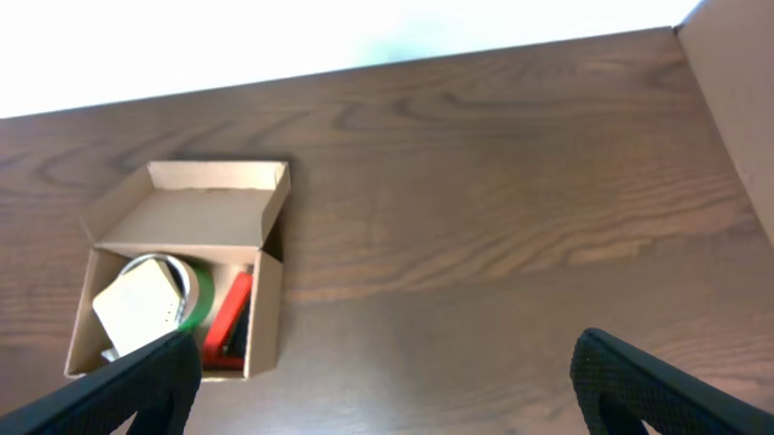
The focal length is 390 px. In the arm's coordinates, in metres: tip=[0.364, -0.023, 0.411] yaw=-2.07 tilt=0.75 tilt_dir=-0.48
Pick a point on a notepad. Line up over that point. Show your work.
Notepad: pixel (136, 306)
Where the gripper would land: (392, 349)
Gap right in the image ~ -0.276 m
Gap up in the image ~ 0.043 m
Image right, in the arm's axes = (cos(yaw), sin(yaw)) = (cos(-2.07), sin(-2.07)) = (-0.479, -0.878)
Image up, in the arm's axes = (-sin(yaw), cos(yaw)) = (0.878, -0.479)
Move = gap right * image right + gap up * image up = -0.276 * (-0.479, -0.878) + 0.043 * (0.878, -0.479) = (0.170, 0.222) m
Target = tip + move = (0.364, -0.023) + (0.170, 0.222) = (0.534, 0.199) m
Length of the move = sqrt(0.170**2 + 0.222**2) = 0.280 m
Lined up before the move (within 0.02 m)? 0.280 >= 0.02, so no
